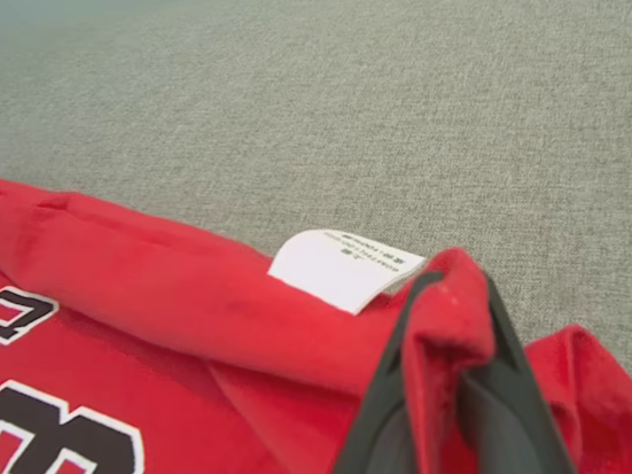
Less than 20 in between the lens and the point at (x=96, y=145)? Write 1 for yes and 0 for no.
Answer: 1
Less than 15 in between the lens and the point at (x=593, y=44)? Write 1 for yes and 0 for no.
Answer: 1
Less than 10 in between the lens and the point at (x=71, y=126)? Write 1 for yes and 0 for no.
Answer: 0
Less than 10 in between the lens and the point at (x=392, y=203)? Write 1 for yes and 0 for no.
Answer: 1
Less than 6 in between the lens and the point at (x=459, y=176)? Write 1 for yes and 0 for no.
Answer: 0
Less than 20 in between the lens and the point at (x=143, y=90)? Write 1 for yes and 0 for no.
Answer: 1
